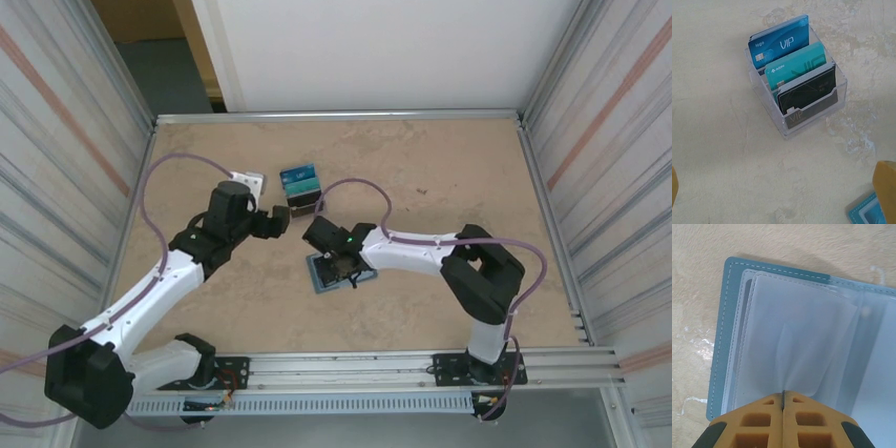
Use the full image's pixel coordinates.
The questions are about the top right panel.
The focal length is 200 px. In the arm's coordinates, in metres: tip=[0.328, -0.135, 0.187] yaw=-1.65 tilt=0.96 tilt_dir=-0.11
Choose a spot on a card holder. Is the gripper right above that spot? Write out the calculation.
Card holder: at (865, 209)
Spot straight below the gripper: (765, 194)
Error right in the picture ≈ 0.120 m
Error up in the picture ≈ -0.016 m
Picture right, in the arm's axes = (cos(yaw), sin(yaw)) = (cos(-1.65), sin(-1.65)) = (-0.079, -0.997)
Picture up, in the arm's axes = (-sin(yaw), cos(yaw)) = (0.997, -0.079)
Move = error right × picture right + error up × picture up = 0.120 × (-0.079, -0.997) + (-0.016) × (0.997, -0.079) = (-0.025, -0.118) m
New position = tip + move = (0.328, -0.135) + (-0.025, -0.118) = (0.303, -0.253) m
Distance to move = √((-0.025)² + (-0.118)²) = 0.121 m
Lined up (within 0.02 m)? 0.121 ≥ 0.02, so no
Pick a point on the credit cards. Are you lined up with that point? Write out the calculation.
Credit cards: at (784, 44)
Spot straight below the gripper: (765, 194)
Error right in the picture ≈ 0.019 m
Error up in the picture ≈ 0.178 m
Picture right, in the arm's axes = (cos(yaw), sin(yaw)) = (cos(-1.65), sin(-1.65)) = (-0.079, -0.997)
Picture up, in the arm's axes = (-sin(yaw), cos(yaw)) = (0.997, -0.079)
Move = error right × picture right + error up × picture up = 0.019 × (-0.079, -0.997) + 0.178 × (0.997, -0.079) = (0.176, -0.033) m
New position = tip + move = (0.328, -0.135) + (0.176, -0.033) = (0.504, -0.168) m
Distance to move = √(0.176² + (-0.033)²) = 0.179 m
Lined up (within 0.02 m)? 0.179 ≥ 0.02, so no
